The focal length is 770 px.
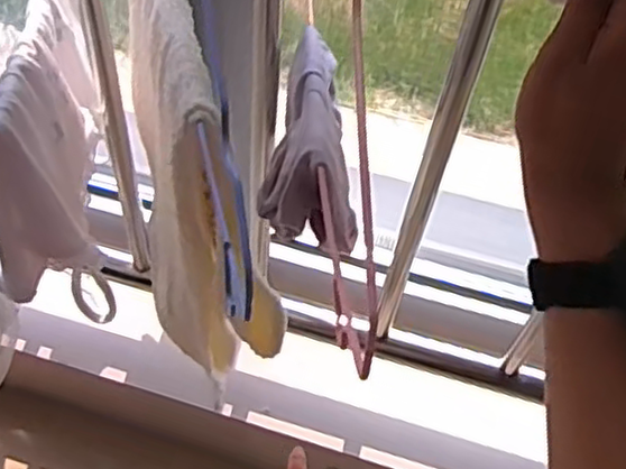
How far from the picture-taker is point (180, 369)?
842 millimetres

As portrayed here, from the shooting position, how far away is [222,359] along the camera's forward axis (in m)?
0.74

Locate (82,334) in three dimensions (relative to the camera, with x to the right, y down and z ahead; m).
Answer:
(-0.267, 0.116, 0.864)

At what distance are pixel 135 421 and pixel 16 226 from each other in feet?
1.82

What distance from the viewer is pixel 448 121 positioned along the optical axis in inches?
20.11

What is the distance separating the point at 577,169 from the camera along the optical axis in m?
0.36

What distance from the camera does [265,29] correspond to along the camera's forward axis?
0.49 metres

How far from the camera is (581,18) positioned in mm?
343

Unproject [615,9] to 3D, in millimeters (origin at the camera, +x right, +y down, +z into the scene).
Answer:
(126, -95, 335)

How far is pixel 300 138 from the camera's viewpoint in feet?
1.63

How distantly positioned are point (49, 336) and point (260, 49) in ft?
1.67

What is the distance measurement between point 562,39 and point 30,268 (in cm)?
34.3

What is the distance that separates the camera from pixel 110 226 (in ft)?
2.41

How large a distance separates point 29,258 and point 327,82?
0.761 feet

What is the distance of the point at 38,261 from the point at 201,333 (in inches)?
9.05

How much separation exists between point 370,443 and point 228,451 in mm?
195

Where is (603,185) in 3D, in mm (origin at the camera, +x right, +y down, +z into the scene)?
(133, -23, 369)

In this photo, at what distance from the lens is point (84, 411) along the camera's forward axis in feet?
3.19
